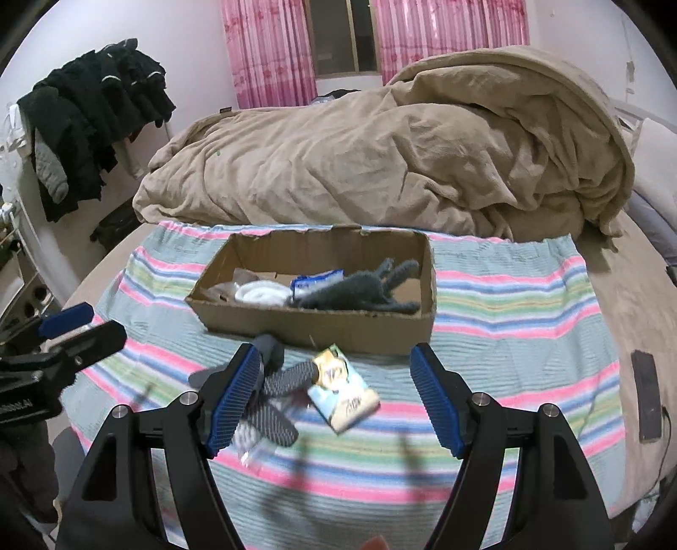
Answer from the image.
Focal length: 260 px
Query: How much distance separates the camera from the open cardboard box at (321, 325)?
Result: 224 mm
Query: How much distance separates the camera from the flat snack packet at (342, 389)?
Result: 199 mm
Query: How much distance separates the camera from the spot at pixel (207, 289)?
Result: 278 mm
Query: How much distance separates the camera from the heaped tan duvet at (381, 160)?
Result: 363 mm
Query: How much distance separates the camera from the spot at pixel (192, 408)?
Result: 66 mm
Query: How much distance separates the camera from the spot at pixel (443, 314)?
Result: 276 mm
Query: Give me the range from the camera to the spot at pixel (301, 80).
Result: 2057 mm
Query: Taking 200 mm as the threshold, is the spot at pixel (532, 182) beyond it from the camera?
Result: yep
